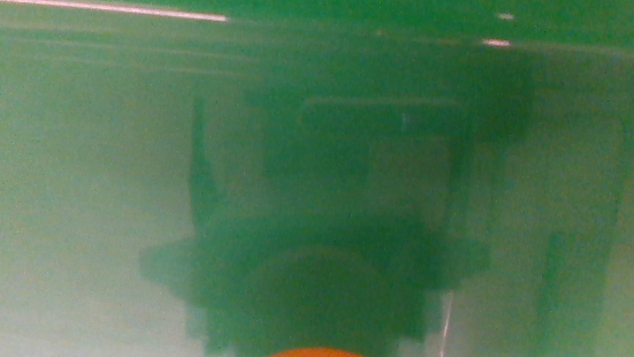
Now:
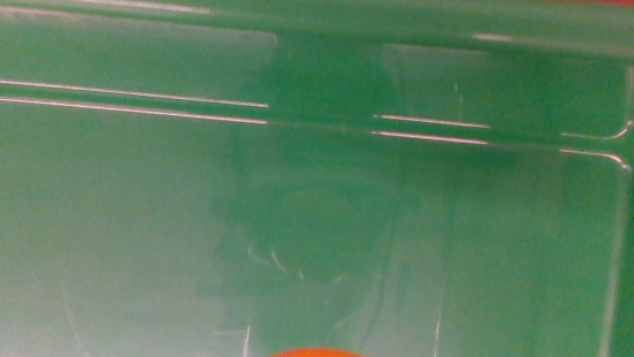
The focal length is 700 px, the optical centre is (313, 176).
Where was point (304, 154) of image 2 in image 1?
[313, 75]
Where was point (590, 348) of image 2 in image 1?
out of view
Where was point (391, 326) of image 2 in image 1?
[449, 344]
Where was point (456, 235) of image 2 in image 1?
[552, 202]
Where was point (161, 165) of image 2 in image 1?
[88, 91]
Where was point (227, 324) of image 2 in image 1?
[194, 340]
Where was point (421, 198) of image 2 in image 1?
[498, 144]
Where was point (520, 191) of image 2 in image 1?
out of view
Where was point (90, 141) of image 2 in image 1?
out of view
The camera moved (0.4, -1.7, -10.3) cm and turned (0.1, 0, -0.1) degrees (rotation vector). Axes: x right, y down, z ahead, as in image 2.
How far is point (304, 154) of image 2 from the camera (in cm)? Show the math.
In image 1: (313, 75)
Lens distortion: small
Without the rotation = (313, 75) rotated by (-0.1, 0, 0.1) degrees = (313, 76)
Shift in y = 76 − 154 = -78 px
Pixels from centre = 76 − 176 = -100 px
Depth = (focal length × move down − pixels from centre × move ahead) / shift = (700 × (-1.7) − (-100) × (-10.3)) / (-78) = (-1190 − 1030) / (-78) = -2220 / (-78) = 28.5 cm
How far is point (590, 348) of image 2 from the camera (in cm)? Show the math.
In image 1: out of view, so can't triangulate
Estimated depth ≈ 29.0 cm
